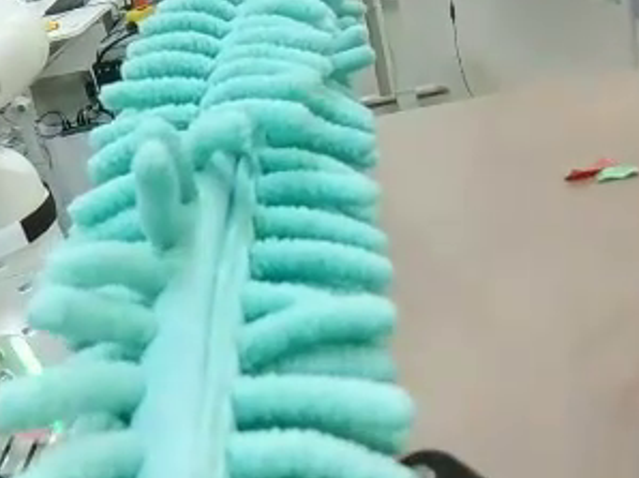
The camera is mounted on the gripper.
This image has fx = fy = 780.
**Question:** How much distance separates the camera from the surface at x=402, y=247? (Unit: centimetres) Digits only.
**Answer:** 63.1

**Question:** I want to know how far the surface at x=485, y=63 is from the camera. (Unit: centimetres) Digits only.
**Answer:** 343.6

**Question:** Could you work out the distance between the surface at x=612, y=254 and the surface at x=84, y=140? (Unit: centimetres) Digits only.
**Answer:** 201.5

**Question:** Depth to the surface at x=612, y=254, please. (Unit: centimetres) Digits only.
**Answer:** 56.0

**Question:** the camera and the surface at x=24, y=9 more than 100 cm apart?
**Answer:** no

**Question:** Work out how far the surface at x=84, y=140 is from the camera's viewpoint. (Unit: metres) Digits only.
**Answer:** 2.307

